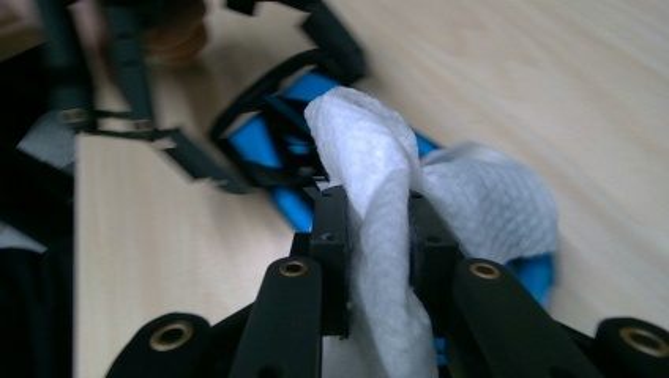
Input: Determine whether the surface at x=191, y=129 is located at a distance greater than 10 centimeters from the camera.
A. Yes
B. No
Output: A. Yes
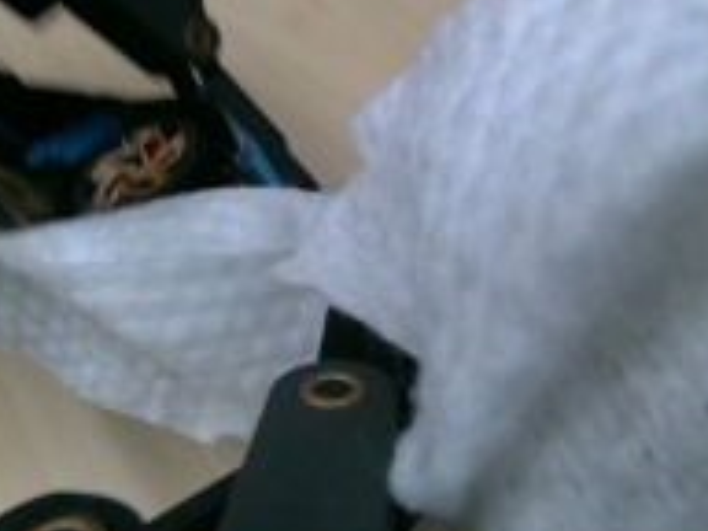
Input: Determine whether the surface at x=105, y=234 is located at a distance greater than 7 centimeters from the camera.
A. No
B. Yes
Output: B. Yes
